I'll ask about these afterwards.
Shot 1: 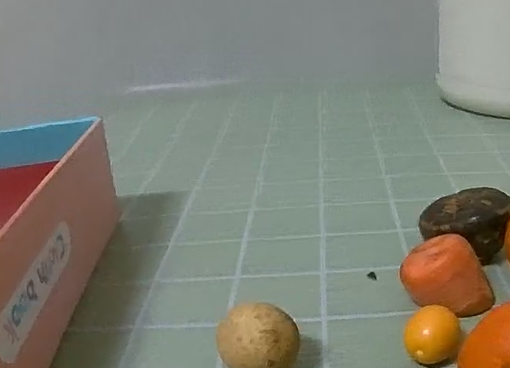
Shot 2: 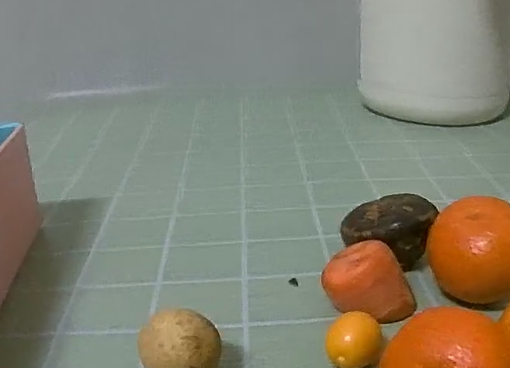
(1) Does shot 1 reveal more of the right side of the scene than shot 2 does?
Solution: no
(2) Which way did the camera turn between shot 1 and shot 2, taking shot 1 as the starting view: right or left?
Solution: right
